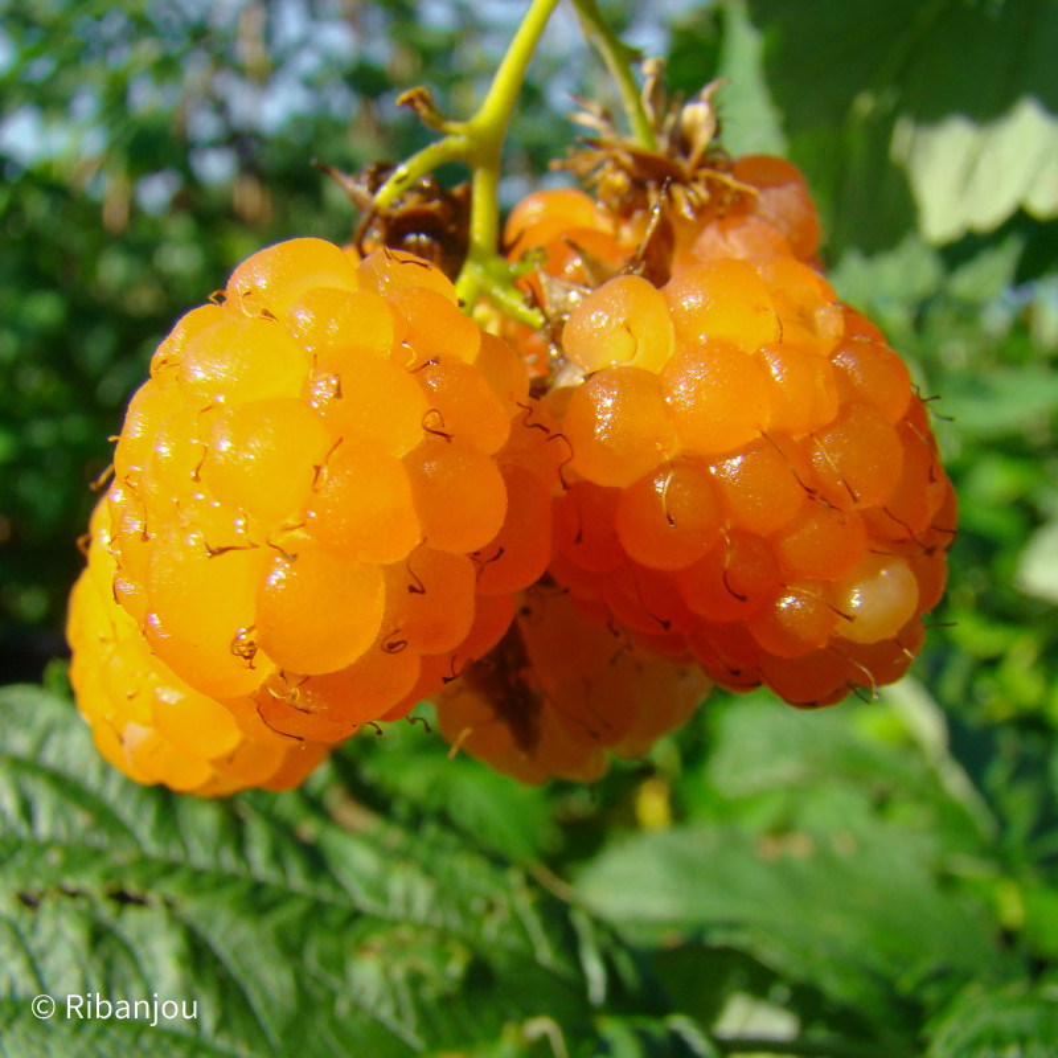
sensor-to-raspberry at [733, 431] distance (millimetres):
58
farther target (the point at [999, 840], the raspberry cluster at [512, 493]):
point at [999, 840]
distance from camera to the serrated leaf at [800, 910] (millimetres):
105
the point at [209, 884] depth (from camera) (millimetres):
78
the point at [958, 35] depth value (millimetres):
89
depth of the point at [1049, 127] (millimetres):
86
